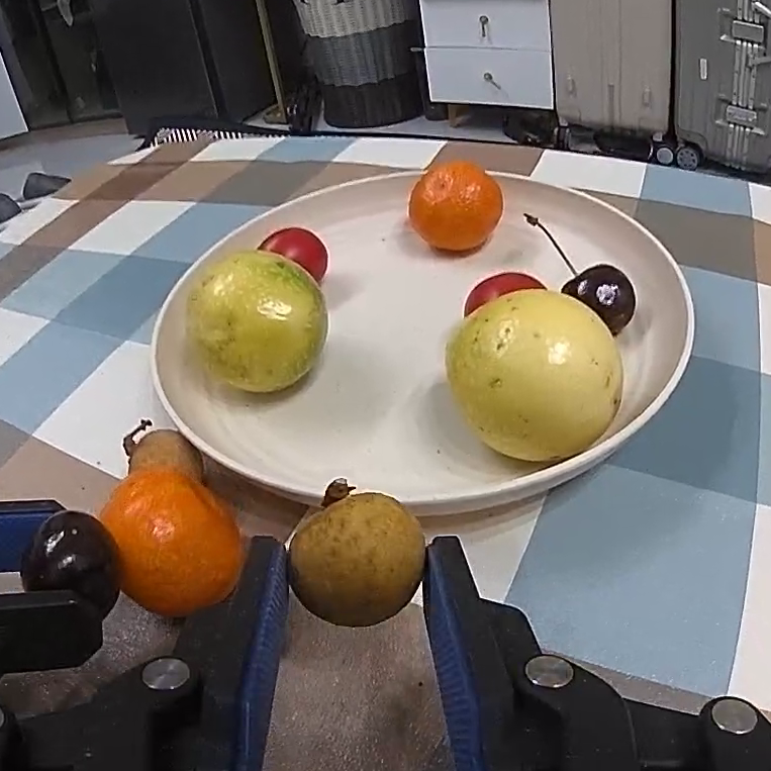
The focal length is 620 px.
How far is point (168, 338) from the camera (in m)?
0.23
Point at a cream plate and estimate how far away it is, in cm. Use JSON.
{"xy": [371, 416], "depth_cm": 20.9}
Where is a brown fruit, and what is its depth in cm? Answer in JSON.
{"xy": [354, 554], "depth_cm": 11.5}
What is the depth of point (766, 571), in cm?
14.3
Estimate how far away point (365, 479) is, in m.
0.19
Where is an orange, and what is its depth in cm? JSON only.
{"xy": [455, 207], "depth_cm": 25.1}
